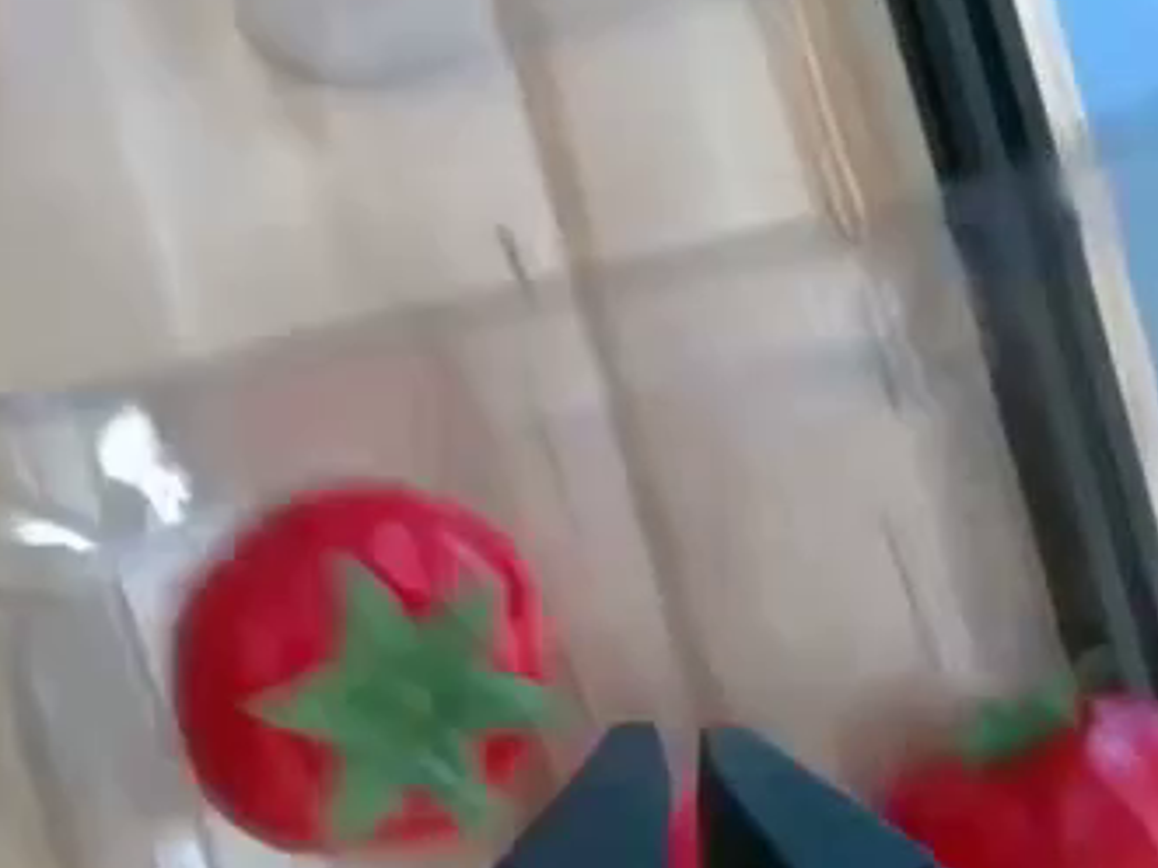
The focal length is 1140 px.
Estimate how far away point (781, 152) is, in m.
0.271
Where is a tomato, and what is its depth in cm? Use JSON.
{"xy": [355, 631], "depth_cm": 18.6}
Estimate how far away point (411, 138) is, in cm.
25.7
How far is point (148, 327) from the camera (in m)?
0.245
